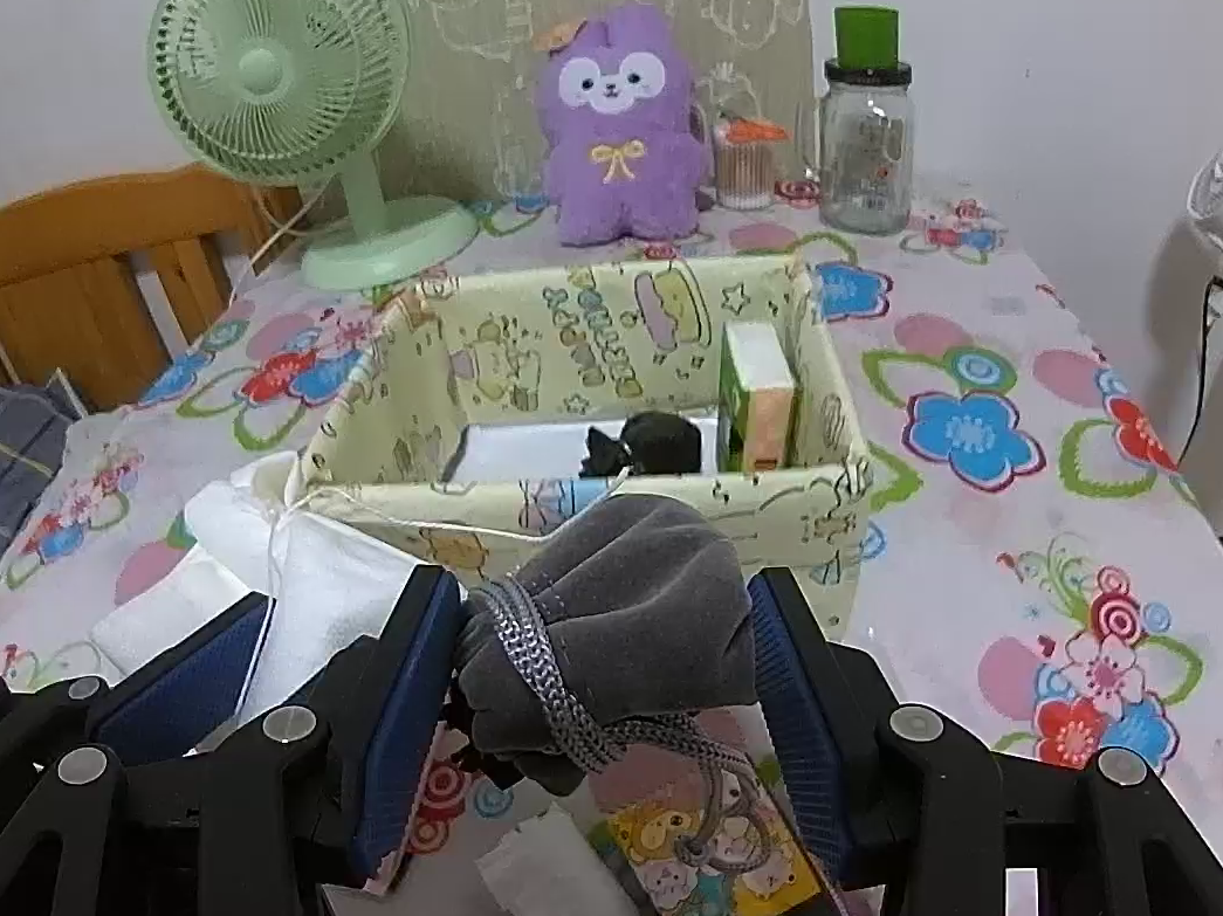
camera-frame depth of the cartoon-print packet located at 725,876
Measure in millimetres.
approx. 179 mm
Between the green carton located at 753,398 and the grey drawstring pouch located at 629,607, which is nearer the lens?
the grey drawstring pouch
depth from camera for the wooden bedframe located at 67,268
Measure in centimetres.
approx. 79.5 cm
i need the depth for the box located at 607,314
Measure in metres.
approx. 0.346 m
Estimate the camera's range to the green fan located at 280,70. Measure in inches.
approx. 17.4 in
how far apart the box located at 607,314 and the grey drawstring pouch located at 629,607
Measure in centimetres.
approx. 24.8 cm
